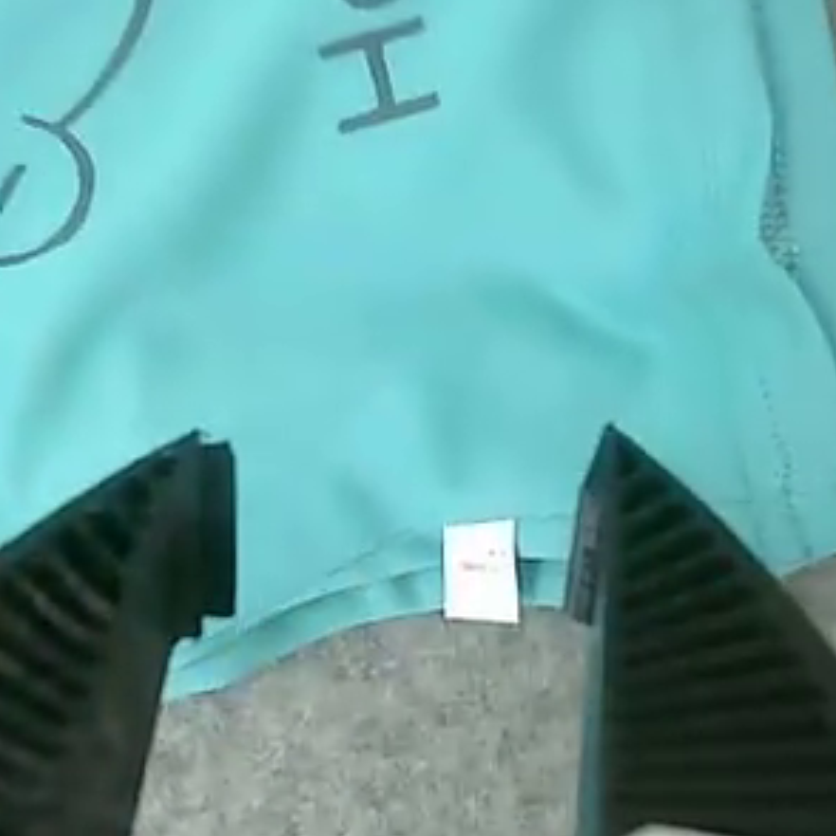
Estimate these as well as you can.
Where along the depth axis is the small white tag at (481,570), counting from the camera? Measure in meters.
0.226 meters
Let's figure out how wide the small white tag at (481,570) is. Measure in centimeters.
1.3 centimeters
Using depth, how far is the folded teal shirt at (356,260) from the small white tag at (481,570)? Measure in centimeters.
5.9 centimeters
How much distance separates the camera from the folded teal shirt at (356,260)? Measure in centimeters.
22.5 centimeters
